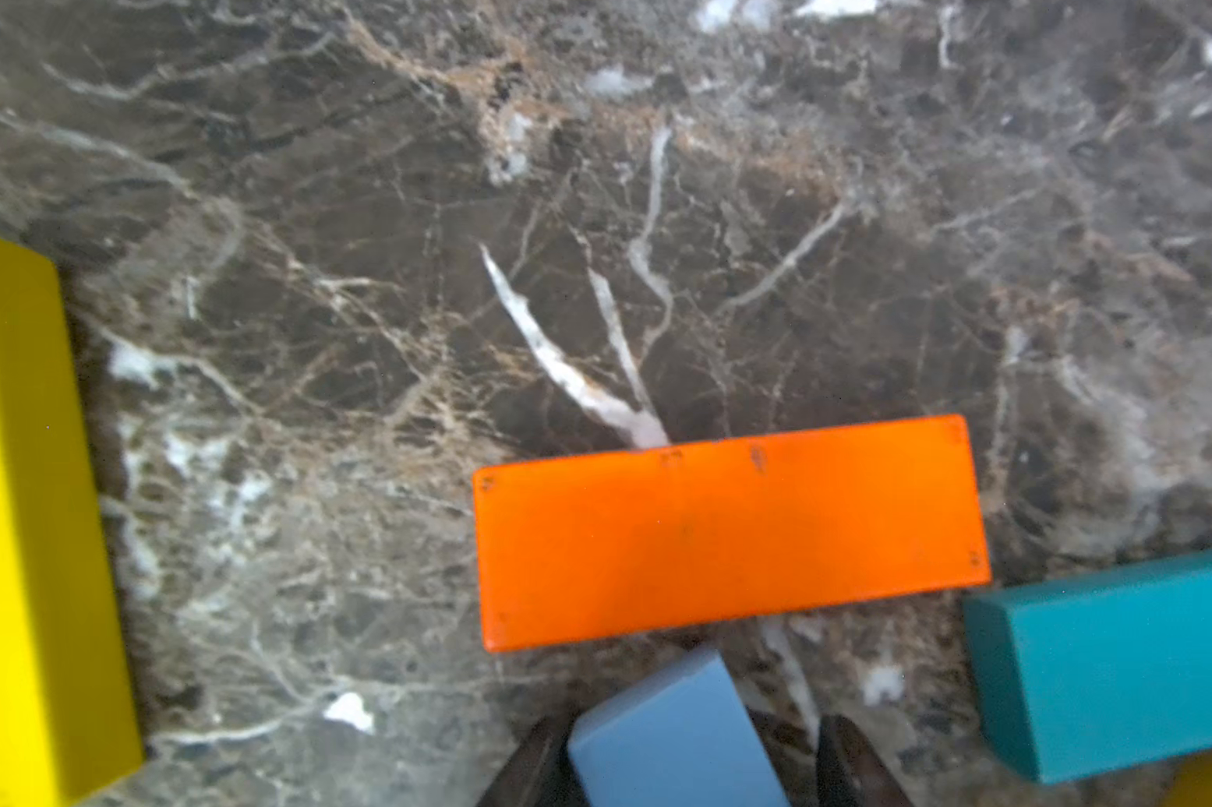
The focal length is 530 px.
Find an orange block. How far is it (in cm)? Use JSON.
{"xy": [779, 523], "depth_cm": 9.2}
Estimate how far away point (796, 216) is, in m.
0.115
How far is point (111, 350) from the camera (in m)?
0.100
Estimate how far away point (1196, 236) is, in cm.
12.3
